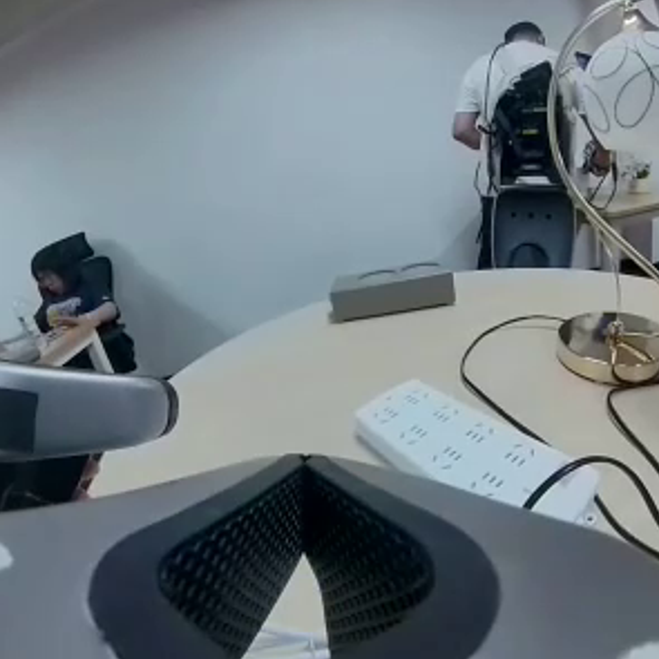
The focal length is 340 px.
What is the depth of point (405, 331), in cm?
54.7
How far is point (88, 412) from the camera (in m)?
0.10
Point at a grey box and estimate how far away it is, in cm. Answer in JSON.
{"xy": [418, 284], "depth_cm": 60.1}
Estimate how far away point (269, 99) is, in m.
1.70
